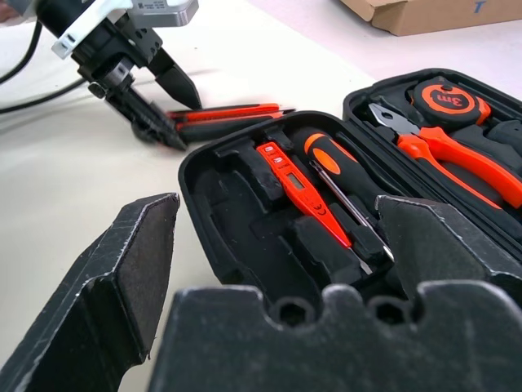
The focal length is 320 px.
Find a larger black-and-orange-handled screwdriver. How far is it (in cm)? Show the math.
Location: (311, 140)
Endpoints: (331, 178), (352, 155)
Size in the image = sqrt((352 - 331)^2 + (178 - 155)^2) = 31 px
Physical size ≈ 2.4 cm
Distance = focal length * physical size / size in the image = 320 * 2.4 / 31 = 24.8 cm
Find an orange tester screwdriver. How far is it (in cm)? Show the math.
Location: (299, 189)
Endpoints: (307, 215), (324, 201)
Size in the image = sqrt((324 - 307)^2 + (215 - 201)^2) = 22 px
Physical size ≈ 1.5 cm
Distance = focal length * physical size / size in the image = 320 * 1.5 / 22 = 21.8 cm
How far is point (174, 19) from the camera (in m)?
0.220
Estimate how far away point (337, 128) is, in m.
0.263
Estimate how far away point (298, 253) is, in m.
0.202
